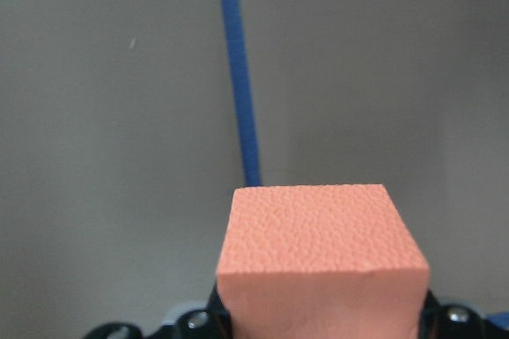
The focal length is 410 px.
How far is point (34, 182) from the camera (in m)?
0.225
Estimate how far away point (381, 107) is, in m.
0.215
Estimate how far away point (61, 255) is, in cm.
23.0
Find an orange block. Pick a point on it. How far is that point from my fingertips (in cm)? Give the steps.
Where the fingertips would meet: at (314, 276), depth ~ 16.0 cm
Orange block: at (321, 261), depth ~ 12.1 cm
Ahead = object depth - fingertip depth = 12.1 - 16.0 = -3.9 cm
Right of the fingertips ~ -0.1 cm
Down from the fingertips ~ -1.9 cm
Straight-line distance = sqrt(ahead**2 + right**2 + down**2) = sqrt((-3.9)**2 + (-0.1)**2 + (-1.9)**2) = 4.3 cm
